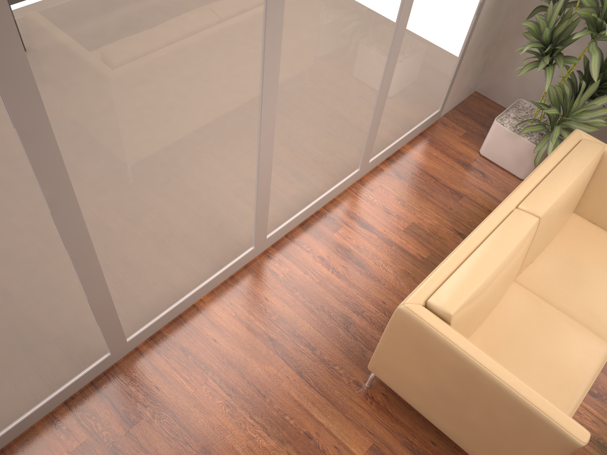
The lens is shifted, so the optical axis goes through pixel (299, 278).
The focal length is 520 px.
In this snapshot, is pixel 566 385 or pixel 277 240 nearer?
pixel 566 385

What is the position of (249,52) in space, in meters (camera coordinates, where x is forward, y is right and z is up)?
(2.06, -0.20, 0.89)

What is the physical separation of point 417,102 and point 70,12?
273 centimetres

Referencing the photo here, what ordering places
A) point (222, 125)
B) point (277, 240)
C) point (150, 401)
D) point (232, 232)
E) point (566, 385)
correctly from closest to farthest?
point (222, 125) < point (566, 385) < point (150, 401) < point (232, 232) < point (277, 240)

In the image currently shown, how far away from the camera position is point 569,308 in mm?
2767

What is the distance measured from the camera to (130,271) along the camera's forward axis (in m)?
2.36

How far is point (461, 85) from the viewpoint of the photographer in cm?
417

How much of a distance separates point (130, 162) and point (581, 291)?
2376 millimetres

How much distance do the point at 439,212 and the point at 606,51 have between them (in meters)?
1.64

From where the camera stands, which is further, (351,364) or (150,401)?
(351,364)

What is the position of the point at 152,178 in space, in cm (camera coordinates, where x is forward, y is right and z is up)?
(208, -59, 40)

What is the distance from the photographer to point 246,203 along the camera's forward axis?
9.08ft

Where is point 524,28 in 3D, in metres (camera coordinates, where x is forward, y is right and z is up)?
(3.98, 1.71, 1.90)

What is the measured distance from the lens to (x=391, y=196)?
3689 mm

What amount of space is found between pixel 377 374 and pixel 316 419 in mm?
395

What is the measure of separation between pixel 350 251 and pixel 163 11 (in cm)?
200

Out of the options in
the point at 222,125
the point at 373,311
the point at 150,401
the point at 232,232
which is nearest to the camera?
the point at 222,125

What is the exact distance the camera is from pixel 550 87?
3563 mm

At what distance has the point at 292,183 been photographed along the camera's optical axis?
3014 millimetres

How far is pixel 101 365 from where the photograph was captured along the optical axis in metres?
2.65

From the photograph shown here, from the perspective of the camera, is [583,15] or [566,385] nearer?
[566,385]

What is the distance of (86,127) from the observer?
1696mm

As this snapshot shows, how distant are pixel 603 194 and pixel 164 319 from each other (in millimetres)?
2623
